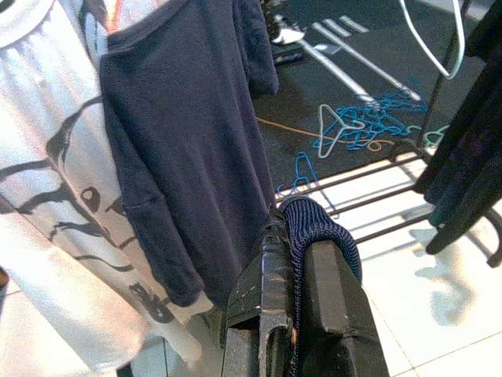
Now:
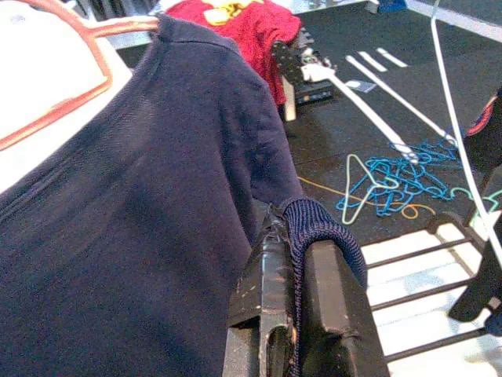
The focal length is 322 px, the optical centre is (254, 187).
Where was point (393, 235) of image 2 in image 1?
[361, 163]
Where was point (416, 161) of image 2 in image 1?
[379, 107]
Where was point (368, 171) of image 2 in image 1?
[338, 117]
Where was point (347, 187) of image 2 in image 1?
[321, 130]
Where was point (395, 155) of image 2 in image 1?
[361, 104]
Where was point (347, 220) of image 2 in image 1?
[322, 154]
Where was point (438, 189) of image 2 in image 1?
[396, 128]
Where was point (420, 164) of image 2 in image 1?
[382, 109]
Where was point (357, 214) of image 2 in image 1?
[330, 149]
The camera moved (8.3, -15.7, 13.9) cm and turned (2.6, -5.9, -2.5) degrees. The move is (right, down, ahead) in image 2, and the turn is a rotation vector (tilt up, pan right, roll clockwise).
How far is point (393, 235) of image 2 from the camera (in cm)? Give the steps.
Match in image 1: (361, 163)
Lens distortion: small
Corrected for the turn = (361, 163) rotated by (-2.6, 5.9, 2.5) degrees = (400, 183)
Parallax in y = 183 − 235 = -52 px
Pixels from centre = 183 − 187 = -4 px
Depth = (focal length × move down − pixels from centre × move ahead) ÷ parallax = (322 × (-15.7) − (-4) × 13.9) ÷ (-52) = (-5055.4 − (-55.6)) ÷ (-52) = -4999.8 ÷ (-52) = 96.2 cm
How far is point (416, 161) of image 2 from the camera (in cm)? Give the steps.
Match in image 1: (379, 107)
Lens distortion: small
Corrected for the turn = (379, 107) rotated by (-2.6, 5.9, 2.5) degrees = (421, 125)
Parallax in y = 125 − 161 = -36 px
Pixels from centre = 125 − 187 = -62 px
Depth = (focal length × move down − pixels from centre × move ahead) ÷ parallax = (322 × (-15.7) − (-62) × 13.9) ÷ (-36) = (-5055.4 − (-861.8)) ÷ (-36) = -4193.6 ÷ (-36) = 116.5 cm
